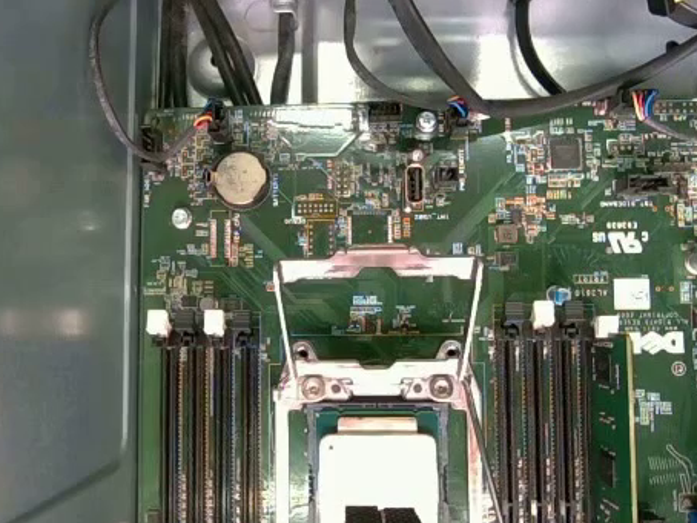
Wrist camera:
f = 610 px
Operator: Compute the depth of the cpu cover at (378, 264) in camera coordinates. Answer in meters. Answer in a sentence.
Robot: The cpu cover at (378, 264) lies at roughly 0.225 m from the camera.
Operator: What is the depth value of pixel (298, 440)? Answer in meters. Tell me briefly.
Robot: In camera coordinates, pixel (298, 440) has a depth of 0.223 m.
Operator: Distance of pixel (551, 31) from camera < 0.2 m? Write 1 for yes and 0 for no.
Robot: 0
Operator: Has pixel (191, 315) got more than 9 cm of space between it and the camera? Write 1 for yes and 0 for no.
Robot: 1
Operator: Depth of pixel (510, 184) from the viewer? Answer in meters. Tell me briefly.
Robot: The camera sees pixel (510, 184) at a depth of 0.231 m.
